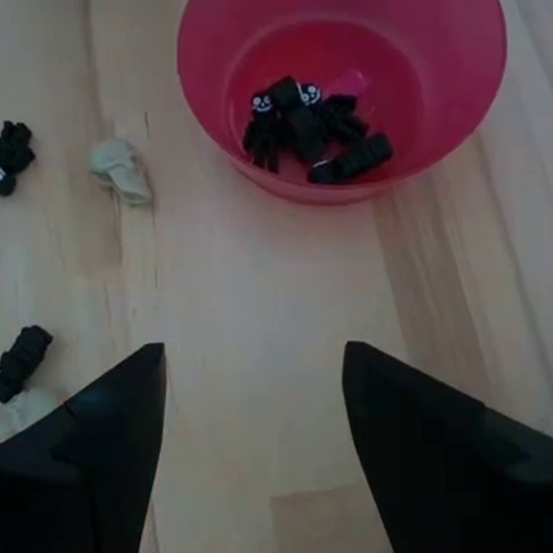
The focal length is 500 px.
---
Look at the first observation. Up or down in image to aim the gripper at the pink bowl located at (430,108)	up
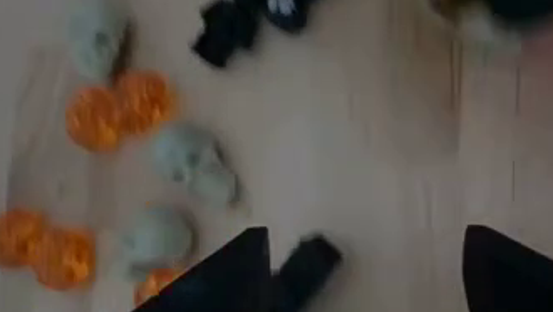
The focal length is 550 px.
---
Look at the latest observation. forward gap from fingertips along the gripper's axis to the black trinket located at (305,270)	3.7 cm
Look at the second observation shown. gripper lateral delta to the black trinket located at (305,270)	1.3 cm to the left
